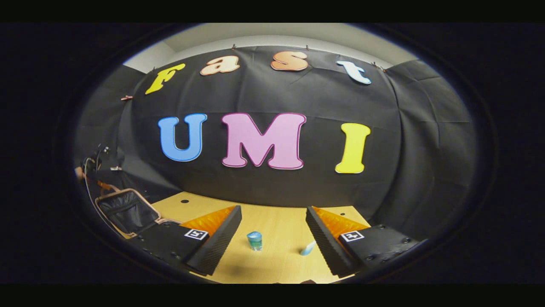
Is the small jar at (254, 240) less than 20 cm out from the lens?
[A] Yes
[B] No

[B] No

Q: distance between the pale tube at (307, 248) and the small jar at (254, 240)?
[A] 34.8 cm
[B] 50.5 cm
[C] 16.5 cm
[D] 23.9 cm

[C] 16.5 cm

is the spot at pixel (248, 213) more distant from the lens than the pale tube at (307, 248)
[A] Yes
[B] No

[A] Yes

Determine whether the spot at pixel (310, 169) is positioned at a distance of less than 80 cm from the camera.
[A] No
[B] Yes

[B] Yes

distance from camera to the spot at pixel (364, 111)?
[A] 48.9 cm
[B] 34.5 cm

[A] 48.9 cm

